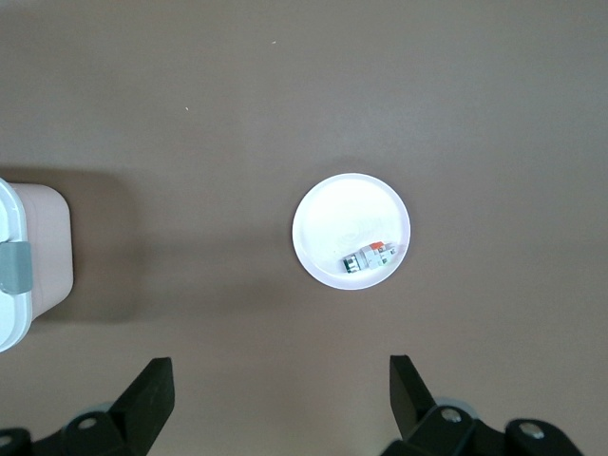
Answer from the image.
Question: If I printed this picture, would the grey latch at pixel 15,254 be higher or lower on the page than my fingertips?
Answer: higher

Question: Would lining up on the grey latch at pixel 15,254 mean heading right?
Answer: no

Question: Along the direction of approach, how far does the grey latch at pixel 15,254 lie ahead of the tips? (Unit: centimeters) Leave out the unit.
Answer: 28.5

